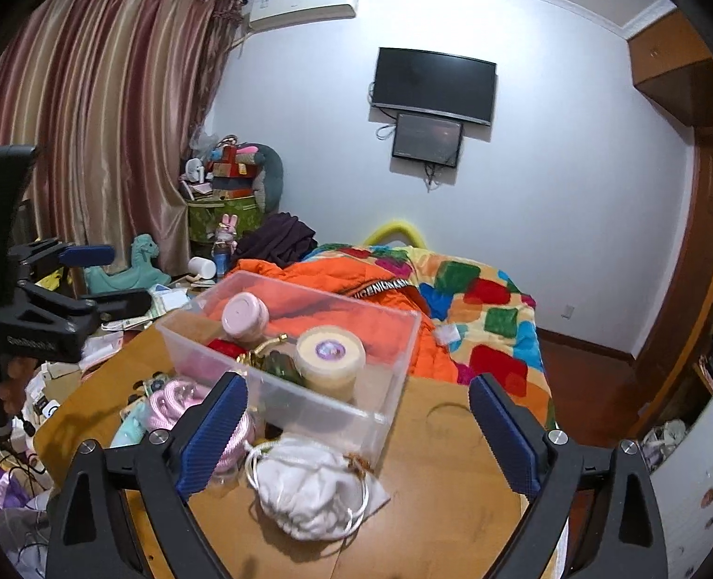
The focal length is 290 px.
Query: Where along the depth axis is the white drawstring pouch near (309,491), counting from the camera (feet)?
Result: about 0.5 feet
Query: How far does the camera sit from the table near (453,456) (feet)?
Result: about 0.8 feet
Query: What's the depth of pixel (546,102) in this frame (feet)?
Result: about 4.0 feet
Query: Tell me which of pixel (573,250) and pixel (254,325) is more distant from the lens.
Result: pixel (573,250)
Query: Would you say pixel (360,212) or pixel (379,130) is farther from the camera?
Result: pixel (360,212)
